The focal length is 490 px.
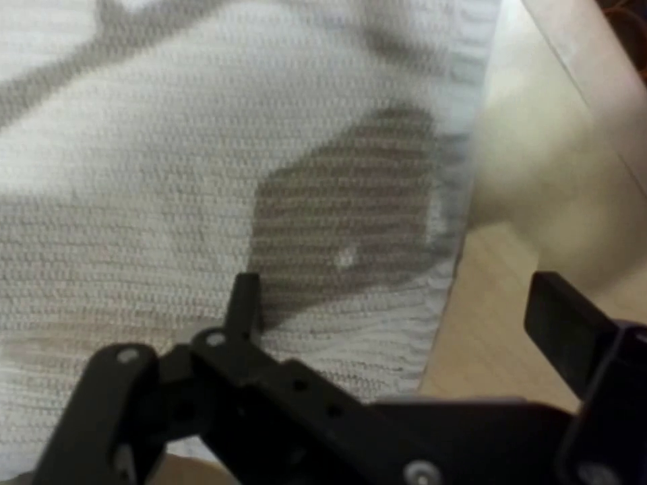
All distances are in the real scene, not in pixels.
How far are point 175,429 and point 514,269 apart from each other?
0.13m

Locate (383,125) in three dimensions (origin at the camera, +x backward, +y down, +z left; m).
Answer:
(-0.158, -0.037, -0.019)

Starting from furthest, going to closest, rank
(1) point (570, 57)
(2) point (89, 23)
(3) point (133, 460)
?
(1) point (570, 57) → (2) point (89, 23) → (3) point (133, 460)

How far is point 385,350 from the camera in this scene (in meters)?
0.18

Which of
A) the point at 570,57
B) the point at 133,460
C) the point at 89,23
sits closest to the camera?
the point at 133,460

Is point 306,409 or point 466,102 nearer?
point 306,409

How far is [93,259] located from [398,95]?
0.11 m

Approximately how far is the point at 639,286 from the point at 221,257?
0.15 meters

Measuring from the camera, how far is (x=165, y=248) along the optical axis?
0.16 m

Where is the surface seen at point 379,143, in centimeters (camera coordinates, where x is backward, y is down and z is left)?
(-15.9, -3.2, -1.8)

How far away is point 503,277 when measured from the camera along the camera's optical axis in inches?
7.19

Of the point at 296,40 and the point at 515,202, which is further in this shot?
the point at 515,202

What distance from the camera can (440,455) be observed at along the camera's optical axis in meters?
0.07

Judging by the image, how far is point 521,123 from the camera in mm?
170

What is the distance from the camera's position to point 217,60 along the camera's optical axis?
14.9 cm

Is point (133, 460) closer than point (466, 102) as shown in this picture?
Yes

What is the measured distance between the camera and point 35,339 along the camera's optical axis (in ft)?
0.52

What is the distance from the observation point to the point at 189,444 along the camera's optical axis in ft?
0.56

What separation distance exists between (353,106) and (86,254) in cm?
9.8

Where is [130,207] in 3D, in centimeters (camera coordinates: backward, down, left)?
(-15.6, -1.1, 6.2)

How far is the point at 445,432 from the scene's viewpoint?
8.9 centimetres

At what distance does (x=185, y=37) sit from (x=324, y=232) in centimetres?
7.4

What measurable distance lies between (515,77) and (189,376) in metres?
0.14
